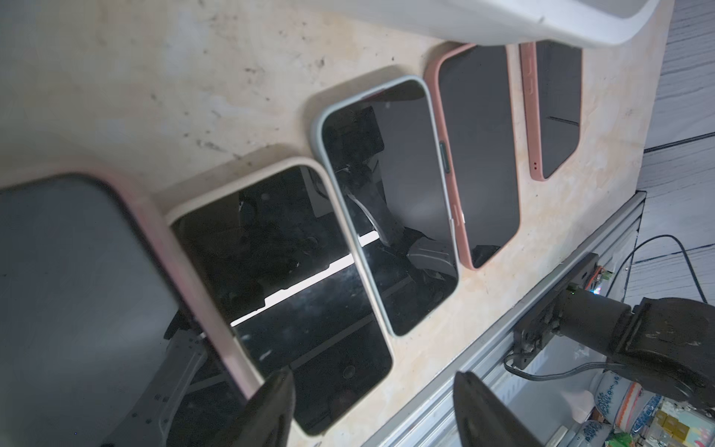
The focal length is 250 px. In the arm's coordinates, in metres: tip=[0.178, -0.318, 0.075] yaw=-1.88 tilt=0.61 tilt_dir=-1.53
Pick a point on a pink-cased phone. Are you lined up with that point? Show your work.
Pink-cased phone: at (78, 289)
Where the gripper would land if lowered straight down: (313, 312)
Gap right in the picture ≈ -0.084 m
Gap up in the picture ≈ 0.035 m
Picture right, in the arm's axes = (cos(yaw), sin(yaw)) = (cos(-1.88), sin(-1.88)) = (-0.304, -0.953)
Picture up, in the arm's axes = (-sin(yaw), cos(yaw)) = (0.953, -0.304)
Move = gap right · picture right + gap up · picture up = -0.084 · (-0.304, -0.953) + 0.035 · (0.953, -0.304) = (0.059, 0.069) m
Target = tip + move = (0.178, -0.318) + (0.059, 0.069) = (0.237, -0.249) m
Length of the move = √(0.059² + 0.069²) = 0.091 m
Lined up (within 0.02 m)? 0.091 ≥ 0.02, so no
